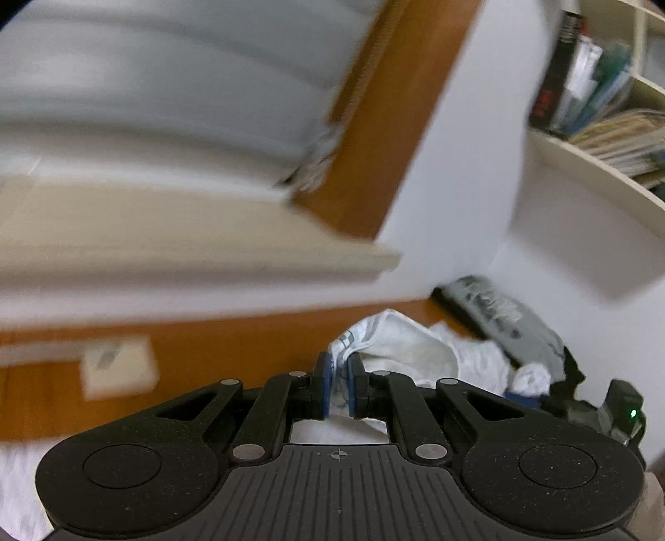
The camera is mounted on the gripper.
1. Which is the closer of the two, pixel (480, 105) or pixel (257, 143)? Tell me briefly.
pixel (257, 143)
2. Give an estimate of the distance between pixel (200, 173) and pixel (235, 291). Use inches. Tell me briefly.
Roughly 5.6 inches in a straight line.
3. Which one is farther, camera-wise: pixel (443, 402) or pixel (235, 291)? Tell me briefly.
Probably pixel (235, 291).
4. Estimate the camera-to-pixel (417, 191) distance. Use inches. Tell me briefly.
Around 17.4 inches.
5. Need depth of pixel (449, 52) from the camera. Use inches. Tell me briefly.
It's roughly 11.6 inches from the lens.
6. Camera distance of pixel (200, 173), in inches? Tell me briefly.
About 12.4 inches.
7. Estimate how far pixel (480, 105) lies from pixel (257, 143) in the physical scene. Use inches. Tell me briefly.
14.3 inches
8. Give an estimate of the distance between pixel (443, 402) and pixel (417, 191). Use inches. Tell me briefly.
16.0 inches
